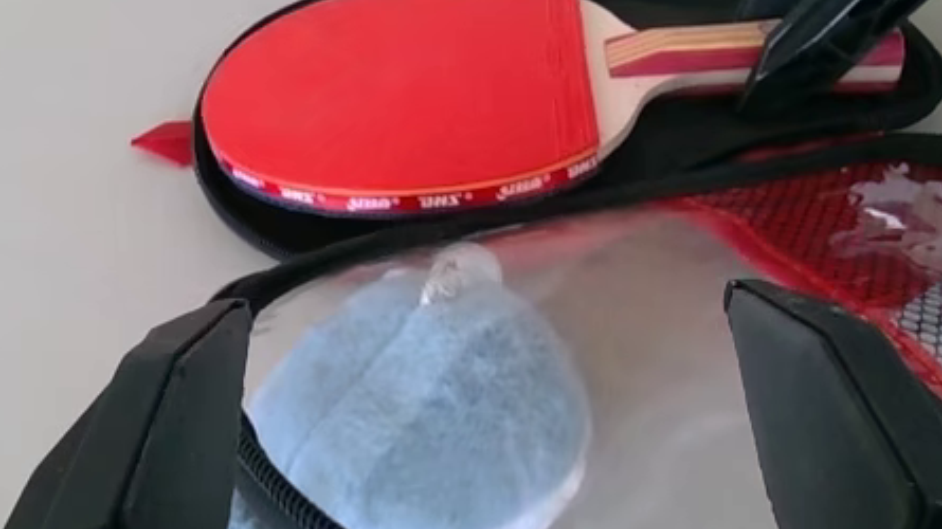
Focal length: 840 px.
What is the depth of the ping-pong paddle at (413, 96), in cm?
31.0
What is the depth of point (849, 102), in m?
0.309
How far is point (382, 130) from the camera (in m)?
0.298
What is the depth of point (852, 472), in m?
0.084
